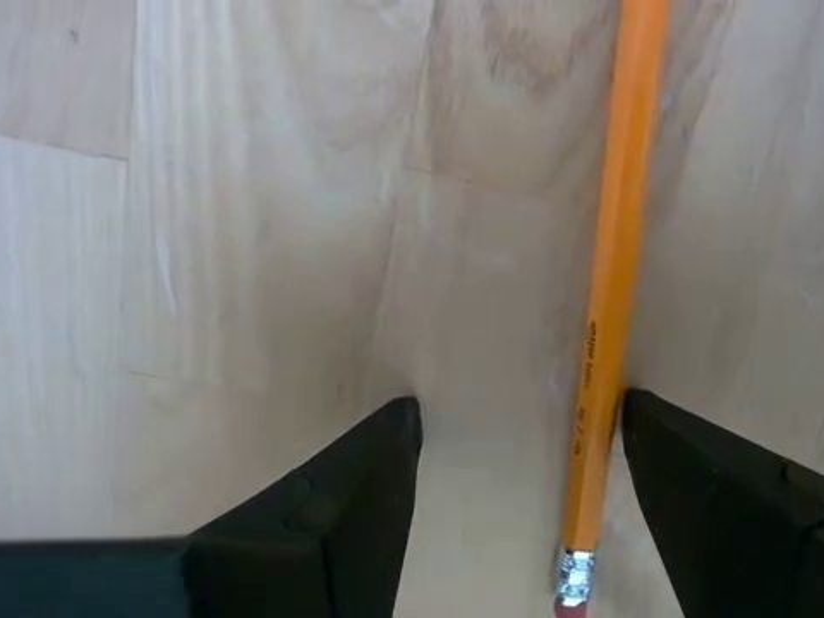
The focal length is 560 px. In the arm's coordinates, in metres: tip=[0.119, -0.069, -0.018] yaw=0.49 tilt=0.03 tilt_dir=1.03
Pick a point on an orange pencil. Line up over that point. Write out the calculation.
Orange pencil: at (605, 345)
Where the gripper would land: (514, 411)
Gap right in the picture: about 0.013 m
Gap up in the picture: about 0.019 m
Picture right, in the arm's axes = (cos(yaw), sin(yaw)) = (cos(0.49), sin(0.49)) = (0.882, 0.471)
Picture up, in the arm's axes = (-sin(yaw), cos(yaw)) = (-0.471, 0.882)
Move = gap right * picture right + gap up * picture up = 0.013 * (0.882, 0.471) + 0.019 * (-0.471, 0.882) = (0.003, 0.023) m
Target = tip + move = (0.119, -0.069) + (0.003, 0.023) = (0.122, -0.046) m
Length of the move = sqrt(0.003^2 + 0.023^2) = 0.023 m
Lined up before moving (within 0.02 m)? 0.023 >= 0.02, so no
